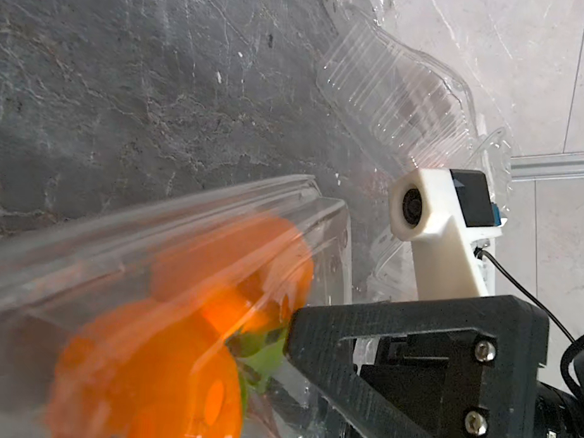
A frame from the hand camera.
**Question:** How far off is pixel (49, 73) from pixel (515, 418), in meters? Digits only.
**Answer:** 0.187

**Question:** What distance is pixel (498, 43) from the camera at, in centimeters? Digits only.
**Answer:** 52.5

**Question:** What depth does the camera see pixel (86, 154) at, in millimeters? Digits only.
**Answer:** 171

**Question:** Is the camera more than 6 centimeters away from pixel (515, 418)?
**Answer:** yes

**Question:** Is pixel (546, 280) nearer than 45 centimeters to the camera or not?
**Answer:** no

